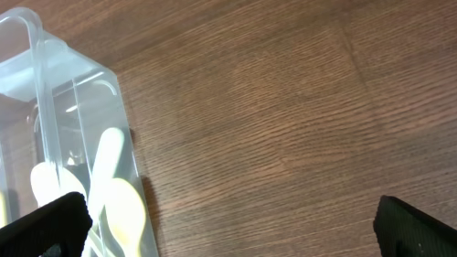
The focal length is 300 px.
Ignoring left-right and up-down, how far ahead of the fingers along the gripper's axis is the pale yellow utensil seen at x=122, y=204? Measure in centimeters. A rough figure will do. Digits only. 11
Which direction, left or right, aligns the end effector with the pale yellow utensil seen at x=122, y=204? left
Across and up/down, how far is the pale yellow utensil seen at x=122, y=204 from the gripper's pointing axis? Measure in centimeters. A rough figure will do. 9 to the left and 10 down
